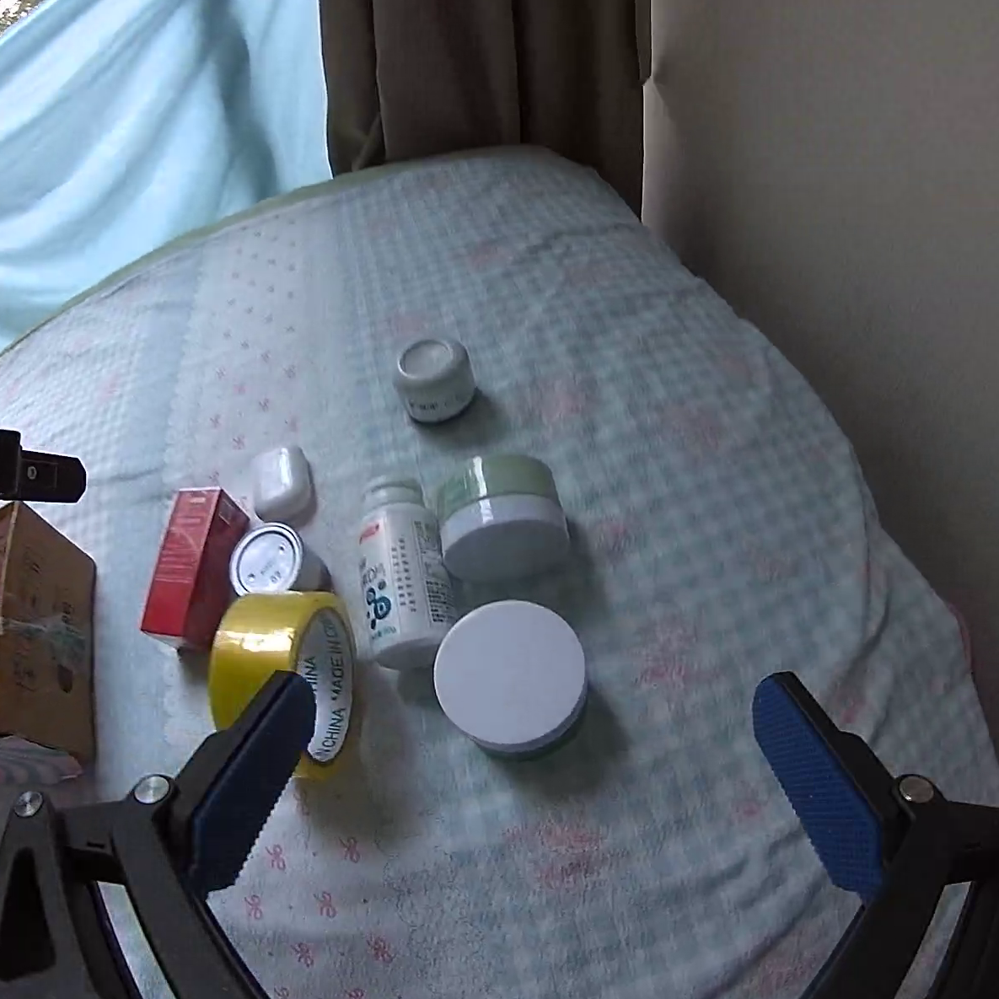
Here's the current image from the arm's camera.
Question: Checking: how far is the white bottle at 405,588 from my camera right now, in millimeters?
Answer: 259

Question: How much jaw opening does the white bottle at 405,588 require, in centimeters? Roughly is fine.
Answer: 5

